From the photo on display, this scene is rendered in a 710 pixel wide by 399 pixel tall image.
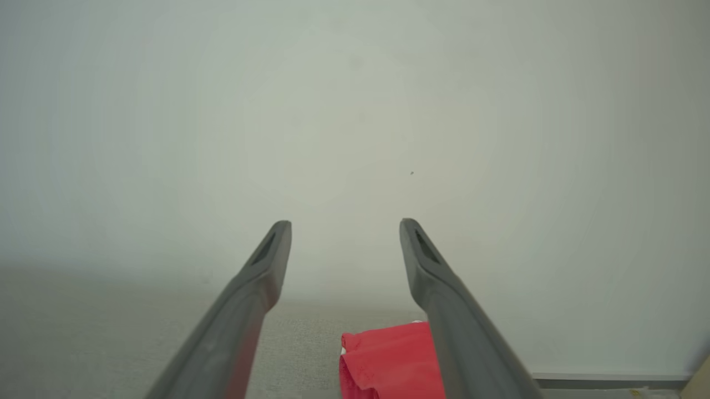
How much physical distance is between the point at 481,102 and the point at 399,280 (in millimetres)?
382

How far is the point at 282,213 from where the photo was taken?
1.799ft

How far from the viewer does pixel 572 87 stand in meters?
0.470

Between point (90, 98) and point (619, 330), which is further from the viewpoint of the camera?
point (619, 330)

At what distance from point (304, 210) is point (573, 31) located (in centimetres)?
56.8

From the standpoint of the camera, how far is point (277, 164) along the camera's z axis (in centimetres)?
51.8

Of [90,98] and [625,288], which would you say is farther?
[625,288]

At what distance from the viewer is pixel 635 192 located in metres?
0.528

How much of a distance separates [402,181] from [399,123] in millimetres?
106

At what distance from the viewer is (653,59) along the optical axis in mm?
450

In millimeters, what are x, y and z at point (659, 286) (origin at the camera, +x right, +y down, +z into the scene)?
(705, 153, 597)

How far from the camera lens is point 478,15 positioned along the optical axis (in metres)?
0.437

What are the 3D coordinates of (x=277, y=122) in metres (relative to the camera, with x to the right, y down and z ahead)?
(-0.143, -0.180, 0.494)

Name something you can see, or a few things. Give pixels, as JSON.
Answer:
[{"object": "garment", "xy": [388, 361]}]

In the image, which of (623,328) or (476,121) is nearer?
(476,121)

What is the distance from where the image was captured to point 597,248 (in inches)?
22.38

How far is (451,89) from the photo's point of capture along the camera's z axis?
1.557 feet

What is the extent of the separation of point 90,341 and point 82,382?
0.209ft
